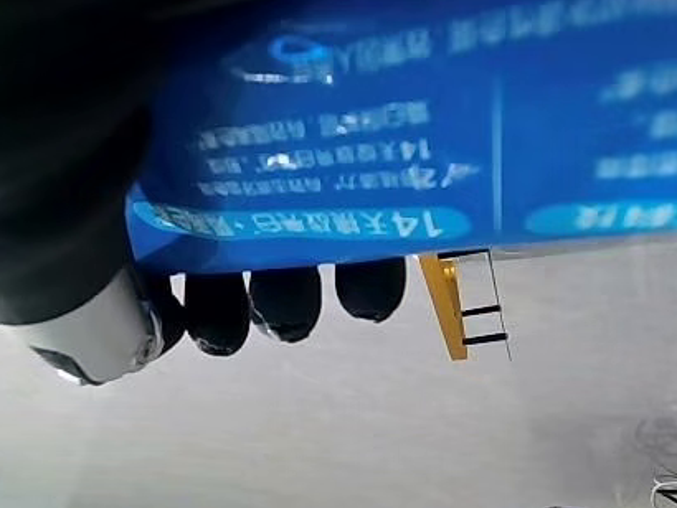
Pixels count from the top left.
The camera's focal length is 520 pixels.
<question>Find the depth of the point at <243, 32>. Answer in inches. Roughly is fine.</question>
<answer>About 3 inches from the camera.</answer>
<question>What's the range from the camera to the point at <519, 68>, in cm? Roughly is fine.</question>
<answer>It's about 9 centimeters away.</answer>
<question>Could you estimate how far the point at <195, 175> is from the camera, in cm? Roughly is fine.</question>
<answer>Roughly 12 centimeters from the viewpoint.</answer>
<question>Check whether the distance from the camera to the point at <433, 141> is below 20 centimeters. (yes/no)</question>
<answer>yes</answer>
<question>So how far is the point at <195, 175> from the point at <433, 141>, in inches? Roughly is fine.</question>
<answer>~2 inches</answer>
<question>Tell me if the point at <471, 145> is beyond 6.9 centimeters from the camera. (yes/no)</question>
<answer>yes</answer>
